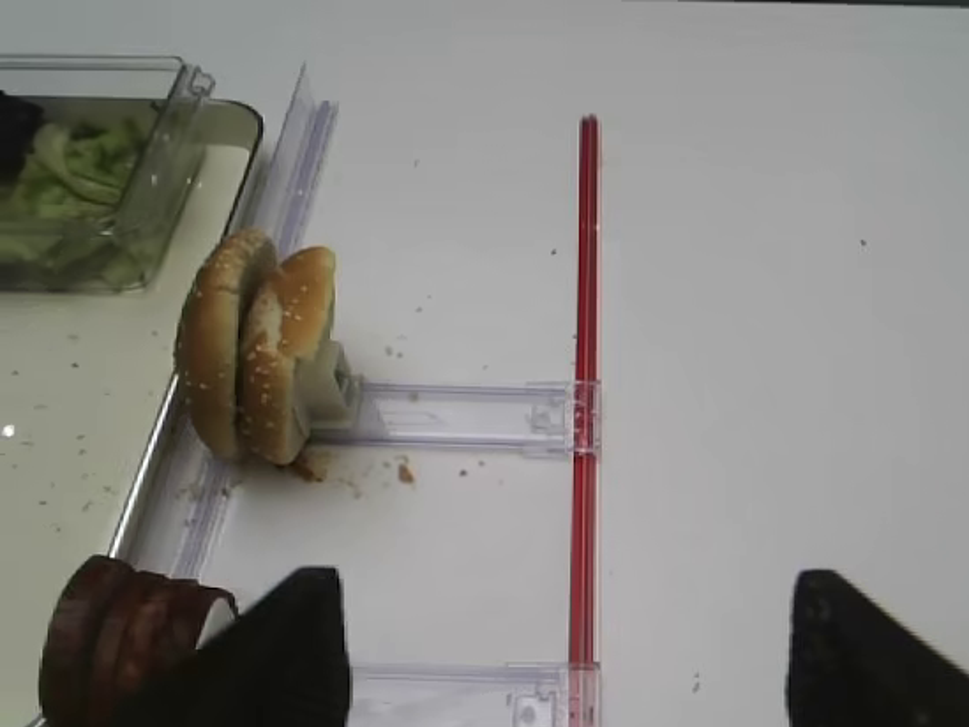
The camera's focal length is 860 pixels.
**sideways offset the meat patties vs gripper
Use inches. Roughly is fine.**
Estimate: 6 in left.

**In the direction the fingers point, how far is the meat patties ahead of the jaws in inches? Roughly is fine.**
Close to 5 in.

